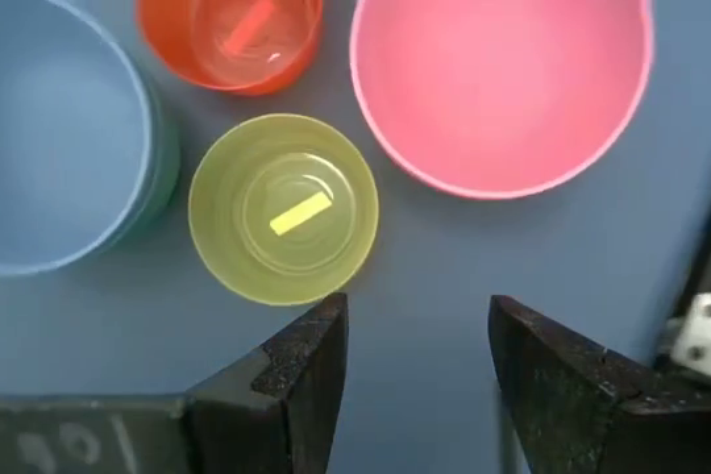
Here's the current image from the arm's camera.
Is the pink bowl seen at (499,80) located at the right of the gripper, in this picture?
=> Yes.
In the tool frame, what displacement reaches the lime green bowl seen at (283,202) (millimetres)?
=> Left by 75 millimetres, then down by 26 millimetres, then forward by 195 millimetres.
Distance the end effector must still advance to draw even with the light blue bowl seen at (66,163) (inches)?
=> 7.4 inches.
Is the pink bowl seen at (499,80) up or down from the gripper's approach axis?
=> Up.
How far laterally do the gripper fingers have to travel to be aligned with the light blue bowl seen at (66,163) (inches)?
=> Left by 8.6 inches.
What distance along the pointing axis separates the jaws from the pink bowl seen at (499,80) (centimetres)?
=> 17.2 centimetres.
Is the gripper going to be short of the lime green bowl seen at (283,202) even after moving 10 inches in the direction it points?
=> No.
